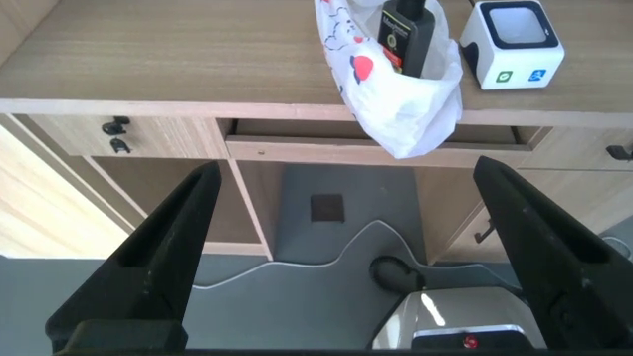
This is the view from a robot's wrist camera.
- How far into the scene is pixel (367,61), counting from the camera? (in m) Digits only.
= 0.334
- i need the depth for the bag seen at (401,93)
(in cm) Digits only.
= 33.6
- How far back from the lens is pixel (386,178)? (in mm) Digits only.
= 1195
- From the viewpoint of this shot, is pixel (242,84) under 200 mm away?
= no
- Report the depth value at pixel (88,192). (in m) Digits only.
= 0.669
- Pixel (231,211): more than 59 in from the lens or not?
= no
